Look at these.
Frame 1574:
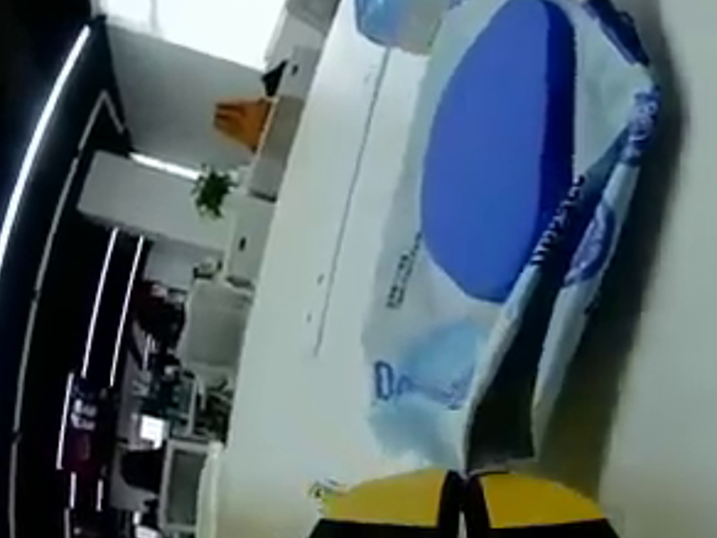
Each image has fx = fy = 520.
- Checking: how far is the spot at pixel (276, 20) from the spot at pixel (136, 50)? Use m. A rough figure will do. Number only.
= 1.6
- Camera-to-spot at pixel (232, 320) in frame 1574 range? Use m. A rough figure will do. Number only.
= 2.5
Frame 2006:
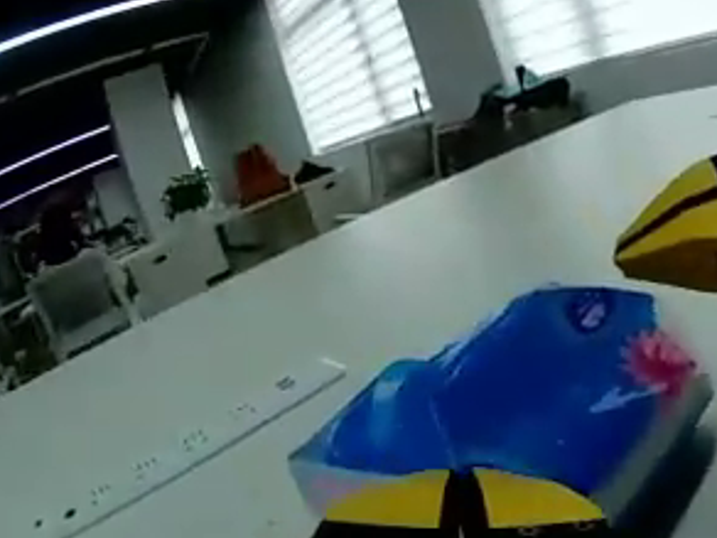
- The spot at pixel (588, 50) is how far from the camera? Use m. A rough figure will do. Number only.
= 2.1
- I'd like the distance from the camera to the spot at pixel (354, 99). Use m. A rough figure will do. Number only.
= 3.7
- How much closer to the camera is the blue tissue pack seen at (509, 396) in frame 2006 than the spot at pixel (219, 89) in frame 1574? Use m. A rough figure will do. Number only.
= 4.4
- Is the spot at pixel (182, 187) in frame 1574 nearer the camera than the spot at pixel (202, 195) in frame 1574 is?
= no
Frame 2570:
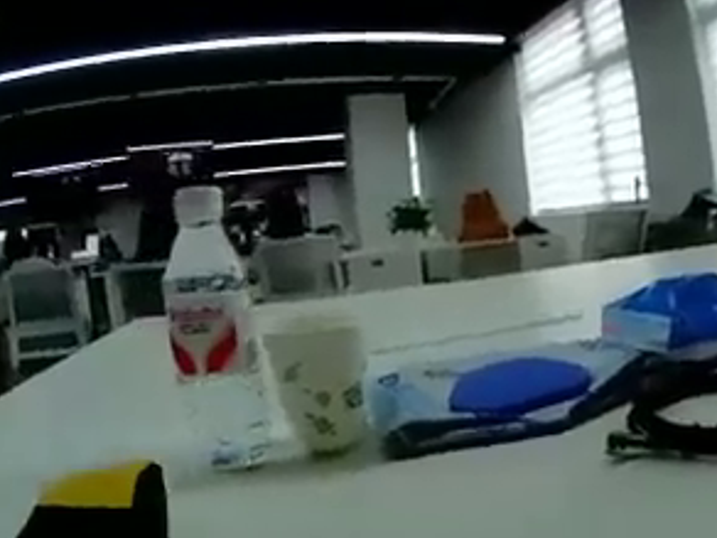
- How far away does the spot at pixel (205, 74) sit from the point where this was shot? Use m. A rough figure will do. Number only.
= 4.5
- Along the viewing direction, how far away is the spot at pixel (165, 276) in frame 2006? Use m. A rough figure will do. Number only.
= 2.8
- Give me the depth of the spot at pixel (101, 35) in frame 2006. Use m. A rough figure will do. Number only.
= 3.9
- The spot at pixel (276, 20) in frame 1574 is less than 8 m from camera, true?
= yes
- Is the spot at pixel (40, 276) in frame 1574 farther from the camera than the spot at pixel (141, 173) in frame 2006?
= no
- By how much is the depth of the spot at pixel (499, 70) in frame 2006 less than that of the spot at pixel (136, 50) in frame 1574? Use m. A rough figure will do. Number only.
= 1.7
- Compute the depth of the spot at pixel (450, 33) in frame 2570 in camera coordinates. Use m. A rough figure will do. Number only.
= 4.2
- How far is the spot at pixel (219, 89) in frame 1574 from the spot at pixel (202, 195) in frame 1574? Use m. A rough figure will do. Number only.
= 1.5
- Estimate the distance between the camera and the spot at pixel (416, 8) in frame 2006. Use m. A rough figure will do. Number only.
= 2.8
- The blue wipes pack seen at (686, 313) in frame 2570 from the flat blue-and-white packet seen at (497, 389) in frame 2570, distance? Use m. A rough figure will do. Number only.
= 0.2
